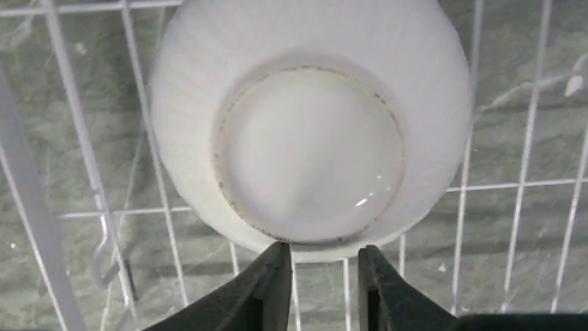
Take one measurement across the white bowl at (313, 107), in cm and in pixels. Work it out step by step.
Real size: about 9.6 cm
Edges: (156, 62), (466, 137)
Size in pixels = sqrt((466 - 156)^2 + (137 - 62)^2) = 319 px
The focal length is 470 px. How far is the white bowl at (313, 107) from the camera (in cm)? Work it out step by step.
Depth = focal length * real size / size in pixels = 470 * 9.6 / 319 = 14.1 cm
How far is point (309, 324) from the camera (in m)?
0.296
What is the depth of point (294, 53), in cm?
12.7
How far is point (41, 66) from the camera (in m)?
0.223
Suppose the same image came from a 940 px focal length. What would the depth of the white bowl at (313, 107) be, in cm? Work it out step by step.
Depth = focal length * real size / size in pixels = 940 * 9.6 / 319 = 28.3 cm
